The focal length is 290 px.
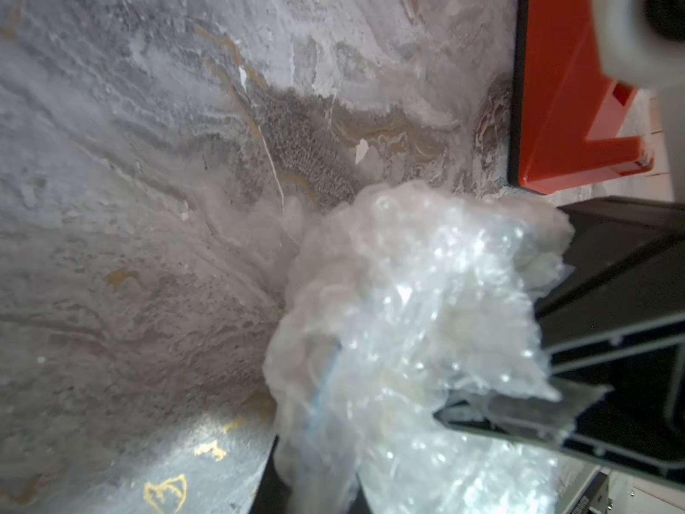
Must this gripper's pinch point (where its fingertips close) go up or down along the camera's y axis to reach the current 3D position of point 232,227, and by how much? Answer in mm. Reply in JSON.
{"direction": "up", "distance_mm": 63}

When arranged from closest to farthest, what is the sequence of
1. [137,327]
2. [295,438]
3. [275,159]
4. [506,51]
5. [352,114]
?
[295,438]
[137,327]
[275,159]
[352,114]
[506,51]

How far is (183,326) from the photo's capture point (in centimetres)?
9.6

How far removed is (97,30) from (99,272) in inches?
2.67

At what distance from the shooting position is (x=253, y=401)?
4.47 inches

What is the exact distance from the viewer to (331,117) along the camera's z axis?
133mm

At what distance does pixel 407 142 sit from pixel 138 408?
0.167 m

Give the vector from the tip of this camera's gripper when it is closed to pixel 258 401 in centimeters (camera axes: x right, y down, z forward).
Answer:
(-2.5, 0.4, 2.1)

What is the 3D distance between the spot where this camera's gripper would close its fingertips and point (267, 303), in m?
0.046

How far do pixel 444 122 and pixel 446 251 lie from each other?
13.5cm

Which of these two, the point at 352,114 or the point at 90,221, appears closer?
the point at 90,221

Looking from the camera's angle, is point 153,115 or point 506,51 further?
point 506,51

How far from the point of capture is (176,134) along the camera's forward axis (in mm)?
93

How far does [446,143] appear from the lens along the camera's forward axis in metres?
0.188

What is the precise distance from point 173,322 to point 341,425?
66 millimetres

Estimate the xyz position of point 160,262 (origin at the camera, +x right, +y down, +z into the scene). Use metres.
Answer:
(-0.062, 0.002, 0.091)

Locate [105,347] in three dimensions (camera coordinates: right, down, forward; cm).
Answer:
(-7.5, 2.7, 8.3)

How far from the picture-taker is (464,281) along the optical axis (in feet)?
0.261

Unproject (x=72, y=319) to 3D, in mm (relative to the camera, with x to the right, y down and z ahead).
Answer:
(-81, 17, 77)

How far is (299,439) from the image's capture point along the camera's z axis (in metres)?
0.066

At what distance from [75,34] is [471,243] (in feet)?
0.411

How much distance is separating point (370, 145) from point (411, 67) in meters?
0.053

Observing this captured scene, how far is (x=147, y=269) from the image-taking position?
8.9 centimetres

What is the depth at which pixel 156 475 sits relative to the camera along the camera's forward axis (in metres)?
0.092

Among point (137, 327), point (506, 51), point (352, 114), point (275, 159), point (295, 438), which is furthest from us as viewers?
point (506, 51)

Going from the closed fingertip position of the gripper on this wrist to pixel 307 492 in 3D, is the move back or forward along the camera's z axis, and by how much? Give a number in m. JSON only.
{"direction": "back", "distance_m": 0.033}

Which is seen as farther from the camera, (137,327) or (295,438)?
(137,327)
